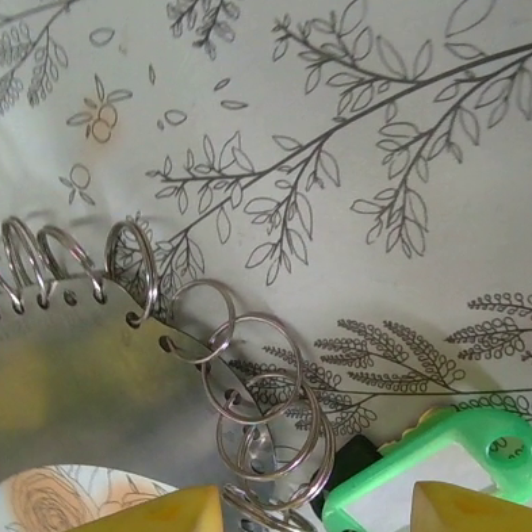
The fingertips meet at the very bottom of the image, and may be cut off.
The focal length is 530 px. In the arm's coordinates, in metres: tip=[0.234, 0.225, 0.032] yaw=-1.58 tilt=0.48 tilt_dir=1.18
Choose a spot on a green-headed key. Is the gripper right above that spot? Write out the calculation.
Green-headed key: pixel (397, 498)
Going straight down, the gripper lands at: (347, 470)
Gap right in the image ~ 0.010 m
Gap up in the image ~ -0.007 m
Image right, in the arm's axes = (cos(yaw), sin(yaw)) = (cos(-1.58), sin(-1.58)) = (-0.009, -1.000)
Image up, in the arm's axes = (-sin(yaw), cos(yaw)) = (1.000, -0.009)
Move = gap right * image right + gap up * image up = 0.010 * (-0.009, -1.000) + (-0.007) * (1.000, -0.009) = (-0.007, -0.010) m
New position = tip + move = (0.234, 0.225) + (-0.007, -0.010) = (0.227, 0.215) m
Length of the move = sqrt((-0.007)**2 + (-0.010)**2) = 0.012 m
Lined up (within 0.02 m)? 0.012 < 0.02, so yes
